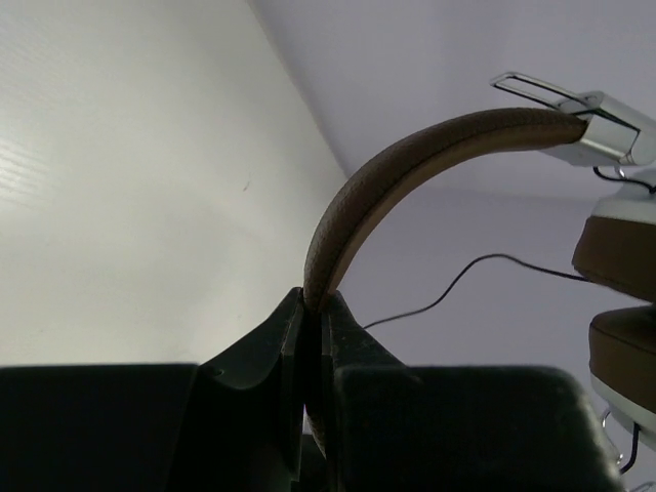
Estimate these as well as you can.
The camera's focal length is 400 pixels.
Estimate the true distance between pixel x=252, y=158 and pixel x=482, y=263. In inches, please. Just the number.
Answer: 22.7
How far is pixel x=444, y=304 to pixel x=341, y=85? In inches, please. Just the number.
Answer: 19.9
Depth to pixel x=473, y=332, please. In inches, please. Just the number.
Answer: 33.2
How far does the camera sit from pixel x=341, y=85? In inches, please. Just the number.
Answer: 24.2
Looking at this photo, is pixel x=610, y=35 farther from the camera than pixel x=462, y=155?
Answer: Yes.
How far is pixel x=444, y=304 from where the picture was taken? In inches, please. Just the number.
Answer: 34.2
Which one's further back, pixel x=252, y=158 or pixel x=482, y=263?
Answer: pixel x=482, y=263
